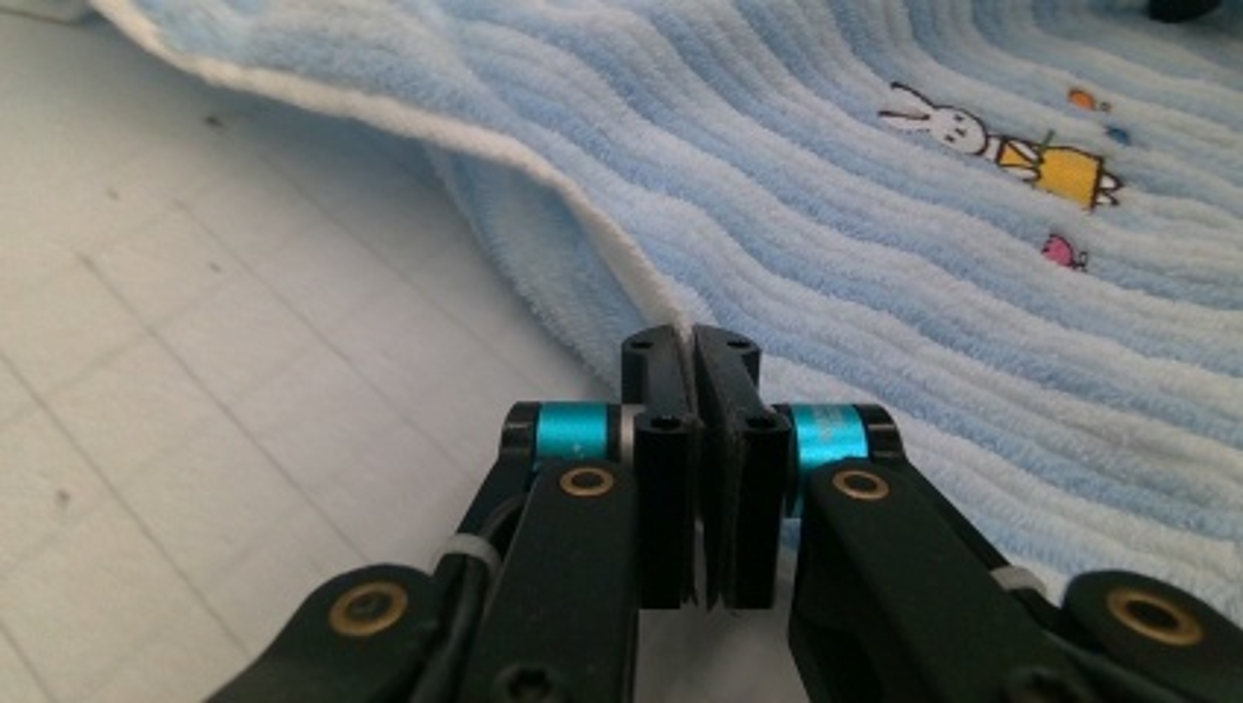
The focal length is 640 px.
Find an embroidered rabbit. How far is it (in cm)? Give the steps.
Position in the image: (1059, 168)
Opposite edges: (901, 102), (1114, 192)
Apparent span = sqrt((1114 - 901)^2 + (192 - 102)^2) = 231 px
True span: about 5.7 cm
Depth = focal length * true span / apparent span = 640 * 5.7 / 231 = 15.8 cm
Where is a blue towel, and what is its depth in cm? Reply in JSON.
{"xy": [913, 186], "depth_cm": 15.1}
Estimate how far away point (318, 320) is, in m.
0.121
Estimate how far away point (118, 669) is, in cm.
9.0
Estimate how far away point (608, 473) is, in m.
0.072
